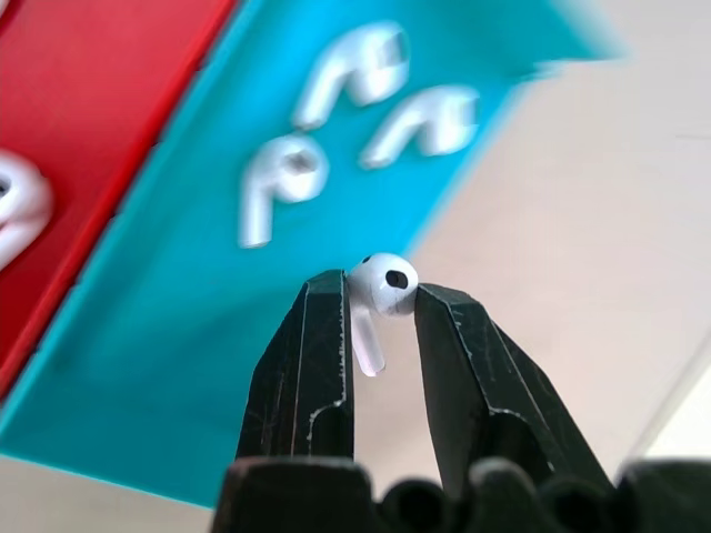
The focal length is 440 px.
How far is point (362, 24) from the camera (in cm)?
10.9
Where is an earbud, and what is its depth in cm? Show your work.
Location: (369, 61)
Edges: (303, 92), (406, 49)
Span in the image = √((406 - 303)² + (92 - 49)²) = 112 px
Physical span ≈ 2.9 cm
Distance from the camera = focal length · physical span / span in the image = 440 · 2.9 / 112 = 11.4 cm
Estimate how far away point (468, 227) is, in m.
0.137
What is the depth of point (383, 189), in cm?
12.4
